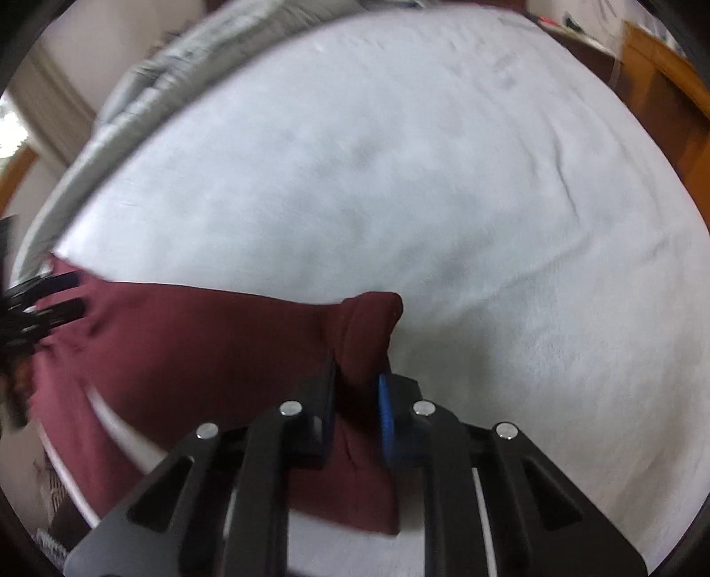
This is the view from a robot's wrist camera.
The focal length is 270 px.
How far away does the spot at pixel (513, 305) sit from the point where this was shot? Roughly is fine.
approximately 15 centimeters

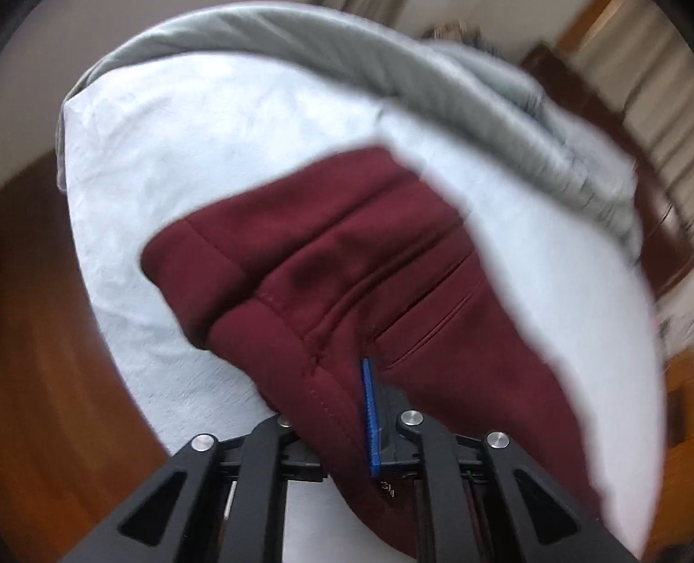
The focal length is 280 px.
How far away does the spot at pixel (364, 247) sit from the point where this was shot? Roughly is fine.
approximately 14 centimeters

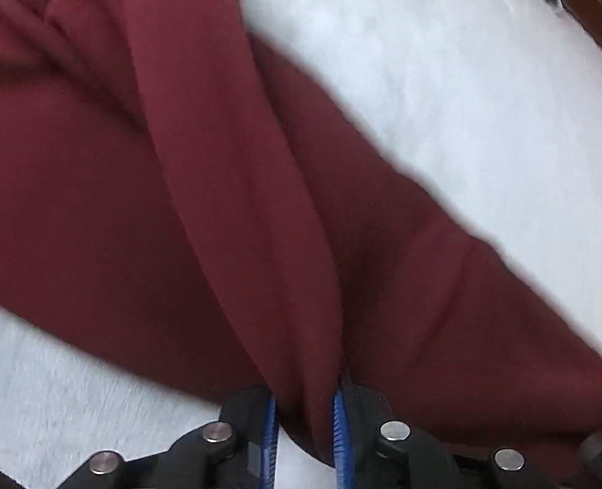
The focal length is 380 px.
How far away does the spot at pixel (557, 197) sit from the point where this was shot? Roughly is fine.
approximately 36 centimeters

